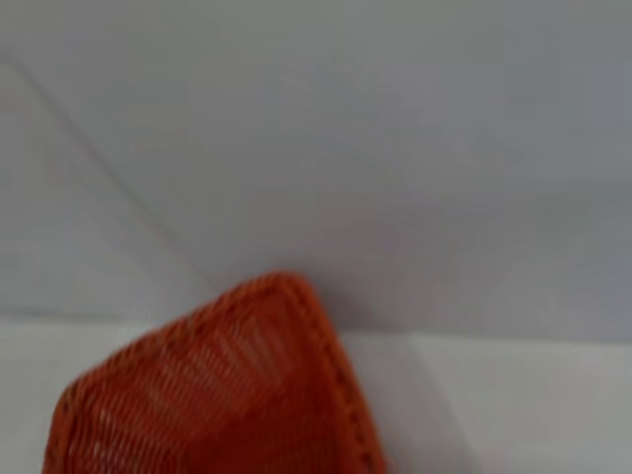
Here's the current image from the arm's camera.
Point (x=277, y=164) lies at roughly 0.369 meters from the camera.
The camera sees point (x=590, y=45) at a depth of 0.262 meters.
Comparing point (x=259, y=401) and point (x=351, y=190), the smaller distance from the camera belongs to point (x=351, y=190).
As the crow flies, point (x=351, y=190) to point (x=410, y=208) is 0.039 meters.
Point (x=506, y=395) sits 0.458 meters from the camera.
